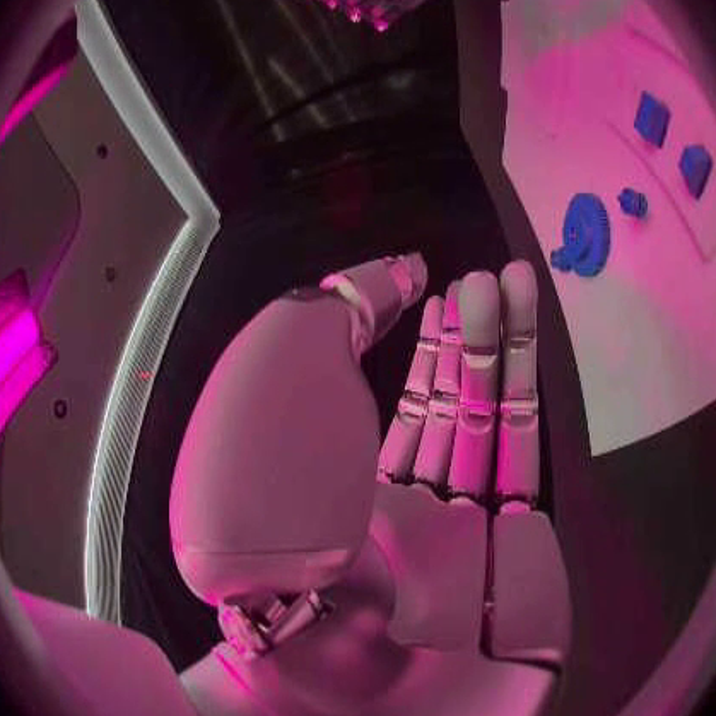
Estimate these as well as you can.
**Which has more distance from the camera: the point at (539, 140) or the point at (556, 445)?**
The point at (556, 445)

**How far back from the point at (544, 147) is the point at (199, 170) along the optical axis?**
42.8 inches

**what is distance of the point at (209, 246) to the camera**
50.3 inches

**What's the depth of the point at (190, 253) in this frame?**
46.3 inches

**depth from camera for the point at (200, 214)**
48.3 inches

